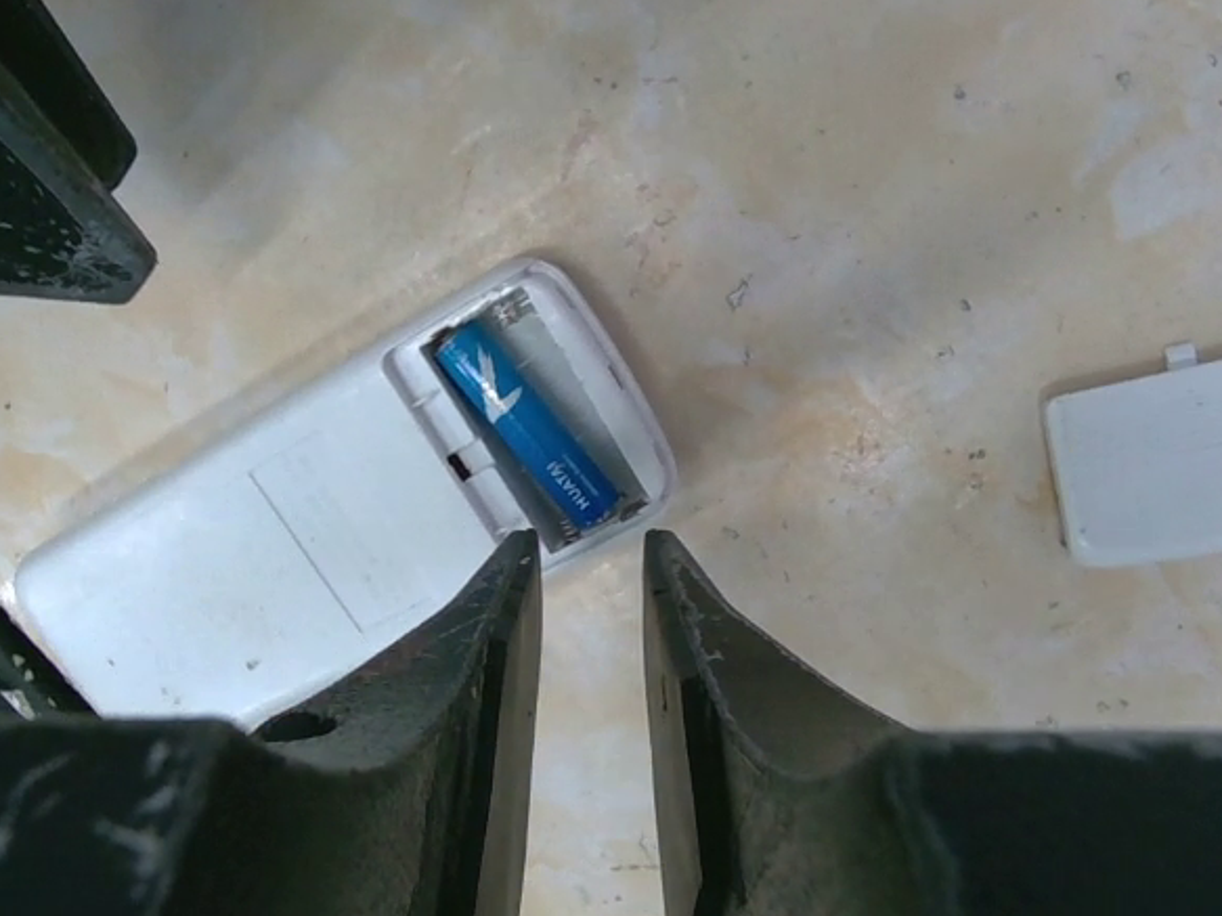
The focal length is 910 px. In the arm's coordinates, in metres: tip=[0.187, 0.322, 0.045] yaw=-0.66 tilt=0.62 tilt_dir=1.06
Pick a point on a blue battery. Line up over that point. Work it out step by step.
Blue battery: at (470, 355)
Where the gripper would land: (604, 514)
Offset right in the picture: about -0.024 m
Offset up in the picture: about 0.029 m
Picture right, in the arm's axes = (cos(yaw), sin(yaw)) = (cos(-0.66), sin(-0.66)) = (0.790, -0.613)
Picture up, in the arm's axes = (-sin(yaw), cos(yaw)) = (0.613, 0.790)
Move = offset right * picture right + offset up * picture up = -0.024 * (0.790, -0.613) + 0.029 * (0.613, 0.790) = (-0.001, 0.038) m
New position = tip + move = (0.187, 0.322) + (-0.001, 0.038) = (0.186, 0.360) m
Length of the move = sqrt((-0.001)^2 + 0.038^2) = 0.038 m
Lined up before moving (within 0.02 m)? 0.038 >= 0.02, so no
